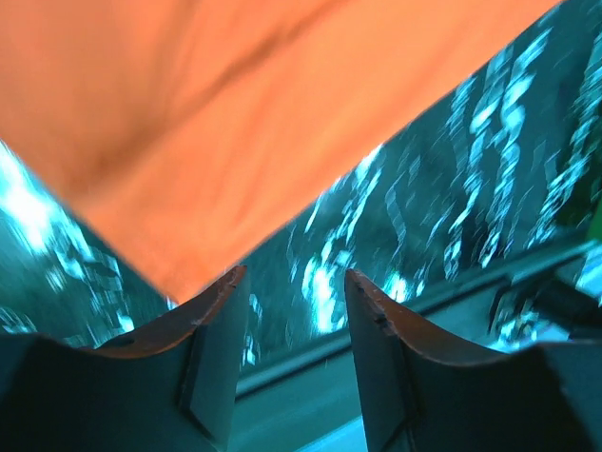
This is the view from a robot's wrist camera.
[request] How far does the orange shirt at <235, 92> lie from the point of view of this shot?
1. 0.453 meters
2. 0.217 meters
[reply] 2
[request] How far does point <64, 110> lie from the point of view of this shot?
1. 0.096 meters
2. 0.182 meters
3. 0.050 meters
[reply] 2
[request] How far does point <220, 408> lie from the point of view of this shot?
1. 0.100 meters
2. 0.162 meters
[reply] 1
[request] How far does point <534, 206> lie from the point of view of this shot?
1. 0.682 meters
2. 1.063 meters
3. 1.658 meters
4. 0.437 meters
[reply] 4
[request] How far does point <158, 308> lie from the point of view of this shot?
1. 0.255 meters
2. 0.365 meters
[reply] 1
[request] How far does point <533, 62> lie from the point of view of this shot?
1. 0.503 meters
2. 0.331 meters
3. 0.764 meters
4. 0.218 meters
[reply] 2
